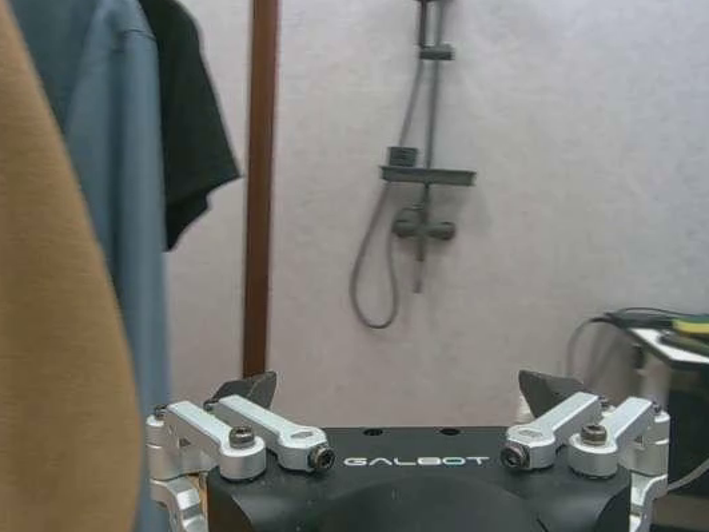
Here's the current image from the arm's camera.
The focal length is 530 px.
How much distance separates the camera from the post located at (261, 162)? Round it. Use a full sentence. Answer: The image puts the post located at (261, 162) at a depth of 0.9 meters.
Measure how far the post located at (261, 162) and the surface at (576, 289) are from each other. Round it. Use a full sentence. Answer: The 3D distance between the post located at (261, 162) and the surface at (576, 289) comes to 1.1 meters.
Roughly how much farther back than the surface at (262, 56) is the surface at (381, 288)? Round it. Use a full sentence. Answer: With the surface at (262, 56) set to zero depth, the surface at (381, 288) sits at 0.8 meters.
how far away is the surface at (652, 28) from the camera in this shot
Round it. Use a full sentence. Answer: The range from the camera to the surface at (652, 28) is 1.5 meters.
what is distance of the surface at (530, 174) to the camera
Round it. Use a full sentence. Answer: From the viewpoint of this photo, the surface at (530, 174) is 1.6 meters away.
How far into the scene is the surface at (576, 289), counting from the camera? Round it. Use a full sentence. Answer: The depth of the surface at (576, 289) is 1.6 meters.
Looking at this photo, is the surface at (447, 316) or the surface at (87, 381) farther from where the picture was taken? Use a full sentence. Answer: Ranking the surface at (447, 316) and the surface at (87, 381) by depth, the farther comes out as the surface at (447, 316).
